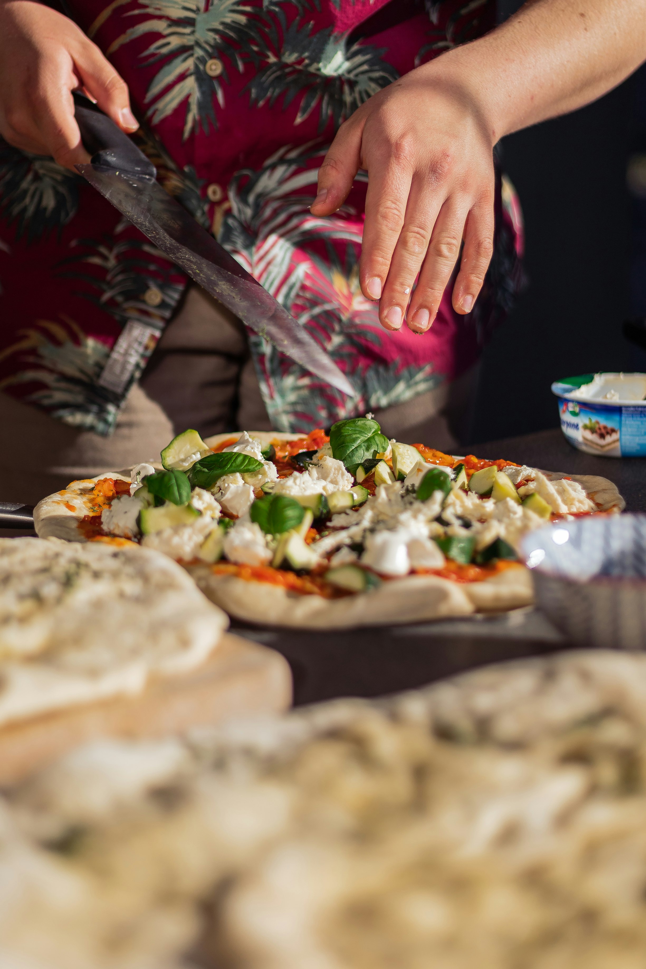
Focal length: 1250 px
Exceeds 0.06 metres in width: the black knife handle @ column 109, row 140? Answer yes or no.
no
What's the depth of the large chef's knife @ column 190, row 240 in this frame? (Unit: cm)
82.8
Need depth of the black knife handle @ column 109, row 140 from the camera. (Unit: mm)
832
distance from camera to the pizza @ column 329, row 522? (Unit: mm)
751
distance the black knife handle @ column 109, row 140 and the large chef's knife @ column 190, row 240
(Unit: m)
0.087
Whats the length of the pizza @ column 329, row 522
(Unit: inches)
13.4
